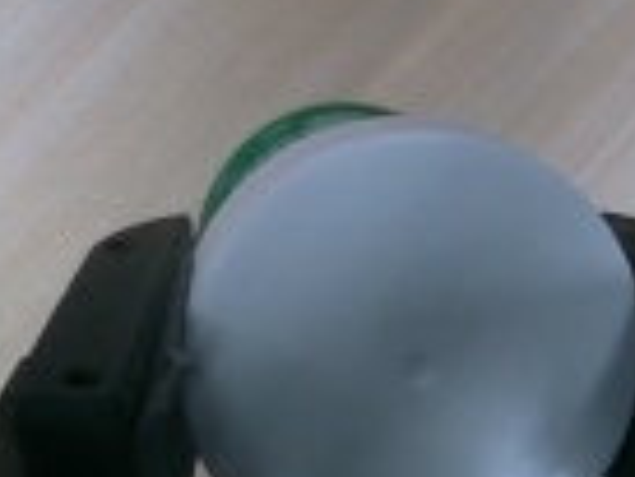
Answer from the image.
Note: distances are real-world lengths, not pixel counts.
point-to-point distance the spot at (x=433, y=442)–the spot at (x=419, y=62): 15.9 centimetres
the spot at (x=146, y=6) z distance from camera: 22.3 centimetres
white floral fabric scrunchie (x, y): white floral fabric scrunchie not visible
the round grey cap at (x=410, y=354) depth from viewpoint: 8.9 centimetres
